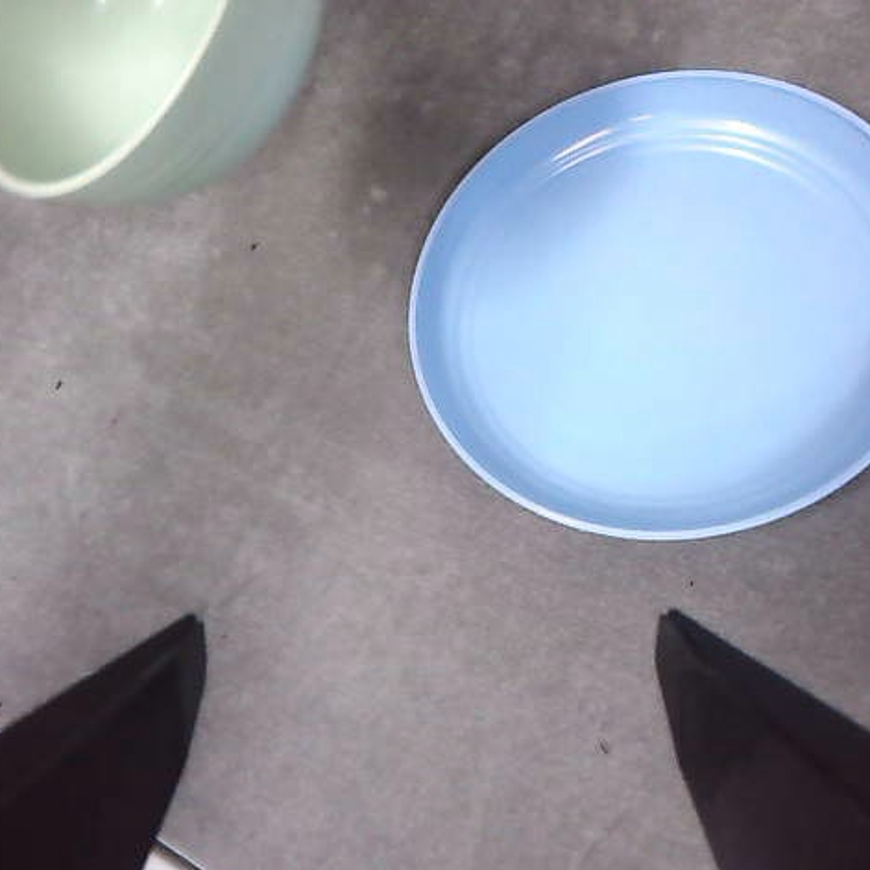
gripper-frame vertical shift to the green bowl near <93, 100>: Up by 7.7 centimetres
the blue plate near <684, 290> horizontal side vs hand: Right
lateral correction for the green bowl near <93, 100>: Left
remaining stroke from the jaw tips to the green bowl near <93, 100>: 23.1 centimetres
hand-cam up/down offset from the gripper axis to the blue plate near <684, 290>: Up by 0.6 centimetres
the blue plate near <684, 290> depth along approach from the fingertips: 23.6 centimetres
